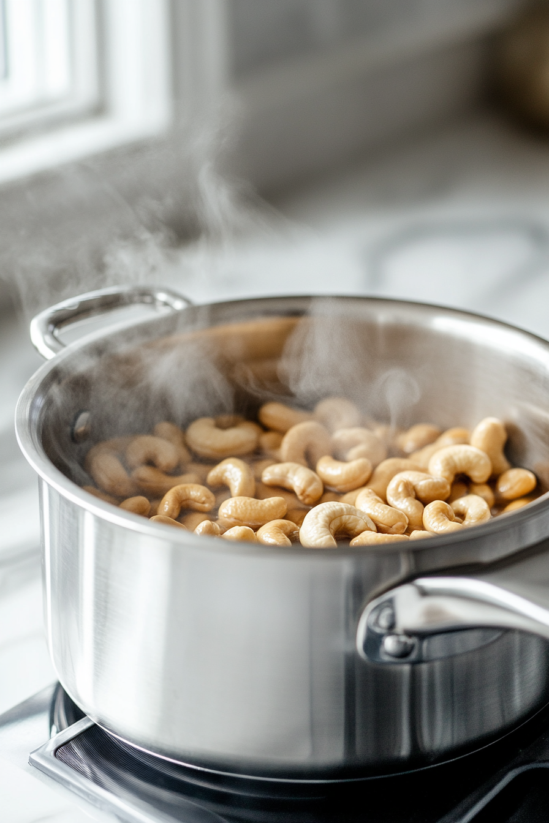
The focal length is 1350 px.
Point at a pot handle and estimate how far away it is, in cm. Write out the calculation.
Position in the image: (95, 308)
Opposite edges: (30, 332), (170, 289)
Apparent size = √((170 - 30)² + (332 - 289)²) = 146 px
Physical size ≈ 6.7 cm
Distance = focal length × physical size / apparent size = 1350 × 6.7 / 146 = 62.0 cm
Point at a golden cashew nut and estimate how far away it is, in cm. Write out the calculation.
Position in the image: (333, 524)
Opposite edges: (299, 533), (368, 517)
Apparent size = √((368 - 299)² + (533 - 517)²) = 71 px
Physical size ≈ 2.8 cm
Distance = focal length × physical size / apparent size = 1350 × 2.8 / 71 = 53.2 cm
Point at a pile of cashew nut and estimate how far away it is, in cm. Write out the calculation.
Position in the image: (311, 476)
Opposite edges: (87, 470), (535, 480)
Apparent size = √((535 - 87)² + (480 - 470)²) = 448 px
Physical size ≈ 20.2 cm
Distance = focal length × physical size / apparent size = 1350 × 20.2 / 448 = 60.9 cm
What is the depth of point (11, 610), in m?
0.607
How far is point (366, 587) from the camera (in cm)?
45.3
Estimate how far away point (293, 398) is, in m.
0.686
